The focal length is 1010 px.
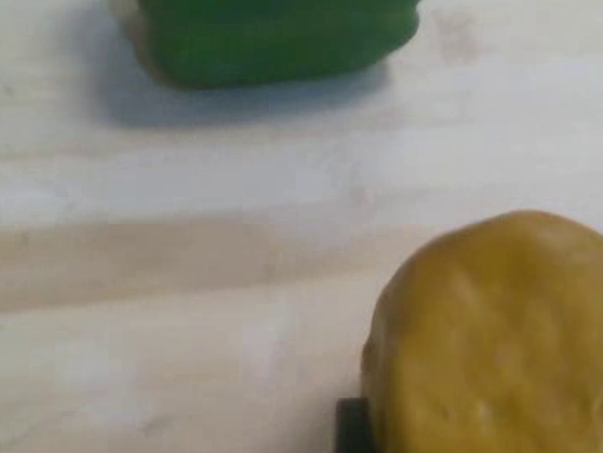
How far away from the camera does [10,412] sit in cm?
23.3

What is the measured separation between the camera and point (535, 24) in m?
0.332

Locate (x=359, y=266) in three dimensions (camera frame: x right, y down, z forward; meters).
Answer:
(0.016, 0.011, 0.268)

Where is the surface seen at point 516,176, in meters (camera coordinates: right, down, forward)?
(0.062, -0.014, 0.292)

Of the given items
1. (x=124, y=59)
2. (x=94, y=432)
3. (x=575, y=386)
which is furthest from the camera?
(x=124, y=59)

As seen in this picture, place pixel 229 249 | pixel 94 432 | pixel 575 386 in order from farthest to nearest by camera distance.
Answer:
pixel 229 249 → pixel 94 432 → pixel 575 386

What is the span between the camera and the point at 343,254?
0.269 m

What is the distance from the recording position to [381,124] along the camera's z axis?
29.9 centimetres

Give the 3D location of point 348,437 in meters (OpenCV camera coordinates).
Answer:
(0.008, 0.035, 0.164)

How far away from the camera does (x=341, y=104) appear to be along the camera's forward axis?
0.992 feet

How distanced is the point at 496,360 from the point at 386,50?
15.8cm

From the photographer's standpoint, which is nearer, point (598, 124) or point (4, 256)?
point (4, 256)

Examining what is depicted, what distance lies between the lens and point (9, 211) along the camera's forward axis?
0.876 ft

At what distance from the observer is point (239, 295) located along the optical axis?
259 millimetres

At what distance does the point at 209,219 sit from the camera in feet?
0.891

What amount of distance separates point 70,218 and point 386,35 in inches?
4.09

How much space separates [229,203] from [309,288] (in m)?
0.034

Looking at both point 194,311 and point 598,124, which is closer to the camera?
point 194,311

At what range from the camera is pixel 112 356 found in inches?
9.62

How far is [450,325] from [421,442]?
0.074 ft

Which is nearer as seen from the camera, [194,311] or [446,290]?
[446,290]

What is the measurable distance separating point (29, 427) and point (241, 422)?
0.048m
